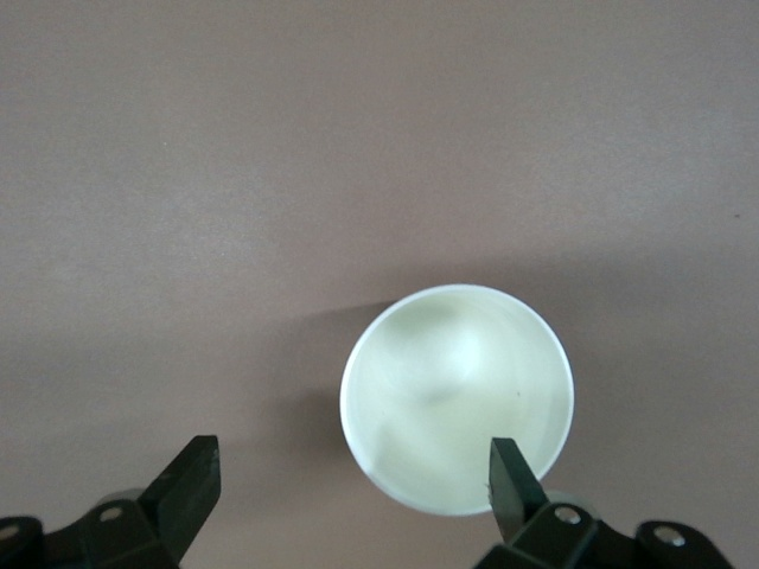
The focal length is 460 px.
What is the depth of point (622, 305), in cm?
23.6
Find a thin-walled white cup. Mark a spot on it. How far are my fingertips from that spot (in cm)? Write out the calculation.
Where the fingertips would meet: pixel (354, 463), depth ~ 16.4 cm
Thin-walled white cup: pixel (459, 366), depth ~ 23.0 cm
Ahead = object depth - fingertip depth = 23.0 - 16.4 = 6.6 cm
Right of the fingertips ~ 4.8 cm
Down from the fingertips ~ -2.4 cm
Distance = sqrt(ahead**2 + right**2 + down**2) = sqrt(6.6**2 + 4.8**2 + (-2.4)**2) = 8.5 cm
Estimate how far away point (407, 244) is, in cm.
22.9
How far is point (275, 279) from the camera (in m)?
0.228
